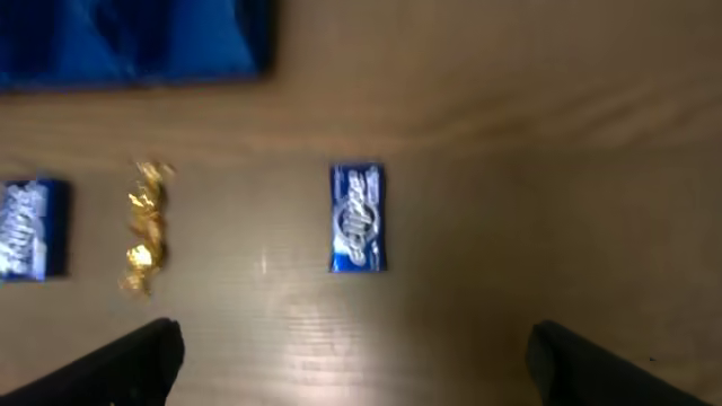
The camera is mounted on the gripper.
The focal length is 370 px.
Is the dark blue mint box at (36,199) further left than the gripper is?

yes

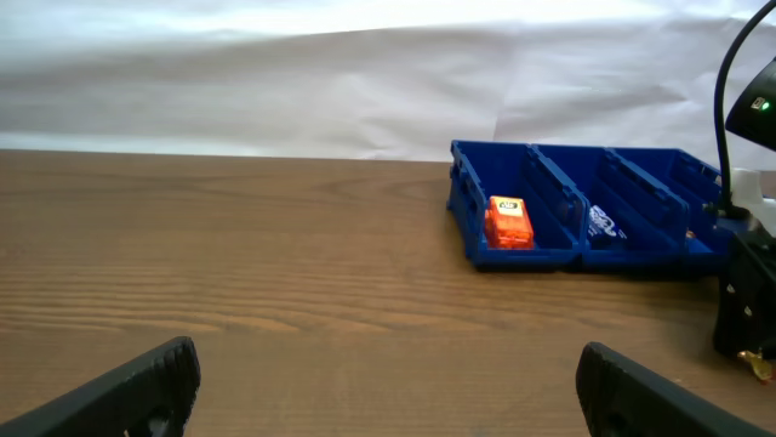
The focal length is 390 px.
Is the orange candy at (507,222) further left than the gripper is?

no

